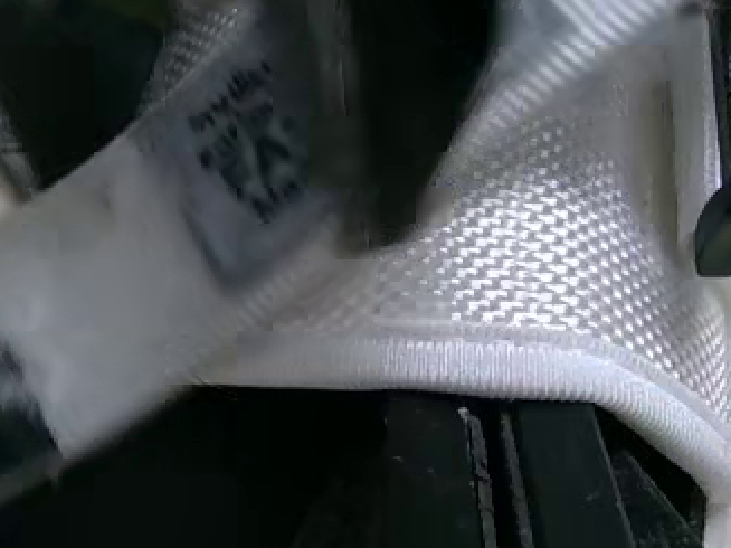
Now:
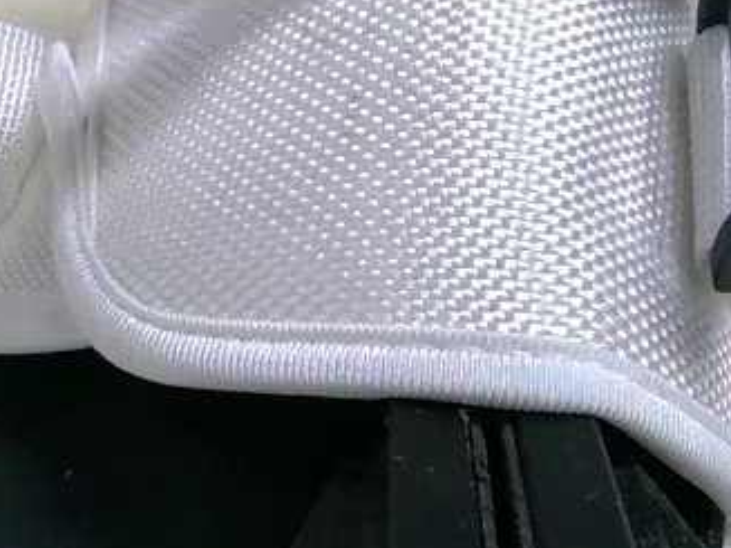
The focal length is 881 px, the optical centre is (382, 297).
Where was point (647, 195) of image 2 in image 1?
[629, 182]
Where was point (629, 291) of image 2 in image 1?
[613, 277]
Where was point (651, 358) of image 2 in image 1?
[636, 342]
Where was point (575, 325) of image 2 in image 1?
[559, 312]
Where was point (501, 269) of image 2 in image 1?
[486, 258]
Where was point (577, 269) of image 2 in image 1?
[561, 256]
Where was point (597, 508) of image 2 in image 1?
on the gripper
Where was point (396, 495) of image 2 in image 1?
on the gripper
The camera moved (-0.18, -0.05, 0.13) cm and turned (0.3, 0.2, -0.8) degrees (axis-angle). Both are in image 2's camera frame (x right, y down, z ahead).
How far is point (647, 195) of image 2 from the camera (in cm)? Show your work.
In image 1: (629, 182)
Lens distortion: small
Corrected for the turn = (629, 182) rotated by (-0.3, -0.2, 0.8) degrees = (627, 190)
Shift in x = 627 - 647 = -20 px
Pixels from centre = 627 - 382 = 245 px
Depth = (focal length · move right - pixels from centre · move ahead) / shift = (881 · (-0.18) - 245 · 0.13) / (-20) = (-158.58 - 31.85) / (-20) = -190.43 / (-20) = 9.5 cm
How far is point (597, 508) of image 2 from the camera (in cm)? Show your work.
In image 1: it moves with the camera, so can't triangulate
Estimated depth ≈ 6.5 cm
